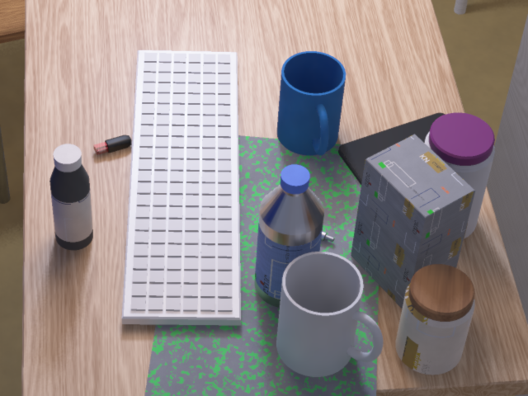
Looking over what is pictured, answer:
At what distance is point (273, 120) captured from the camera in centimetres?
170.2

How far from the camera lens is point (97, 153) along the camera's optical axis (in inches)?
64.53

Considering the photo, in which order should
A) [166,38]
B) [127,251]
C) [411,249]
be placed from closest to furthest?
1. [411,249]
2. [127,251]
3. [166,38]

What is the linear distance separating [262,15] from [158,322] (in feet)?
1.775

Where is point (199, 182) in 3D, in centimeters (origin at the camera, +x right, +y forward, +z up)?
(-7.7, 160.1, 1.8)

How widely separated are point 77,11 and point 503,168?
101.0 centimetres

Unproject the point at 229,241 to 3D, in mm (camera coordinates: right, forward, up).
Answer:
(-39, 1541, -50)

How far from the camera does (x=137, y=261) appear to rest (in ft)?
4.969

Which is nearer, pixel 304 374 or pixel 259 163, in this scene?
pixel 304 374

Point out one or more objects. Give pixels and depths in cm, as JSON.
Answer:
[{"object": "box", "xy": [408, 214], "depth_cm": 140.9}, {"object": "bottle", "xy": [286, 230], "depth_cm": 140.7}]

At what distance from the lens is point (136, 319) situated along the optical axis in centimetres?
146.8

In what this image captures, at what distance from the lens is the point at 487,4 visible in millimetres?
3279

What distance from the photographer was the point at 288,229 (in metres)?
1.406

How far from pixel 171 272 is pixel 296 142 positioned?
25.2 cm

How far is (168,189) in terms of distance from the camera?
1593mm

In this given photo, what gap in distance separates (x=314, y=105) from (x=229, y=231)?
0.604ft

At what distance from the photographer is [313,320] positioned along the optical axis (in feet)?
4.491

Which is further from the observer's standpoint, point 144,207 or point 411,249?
point 144,207
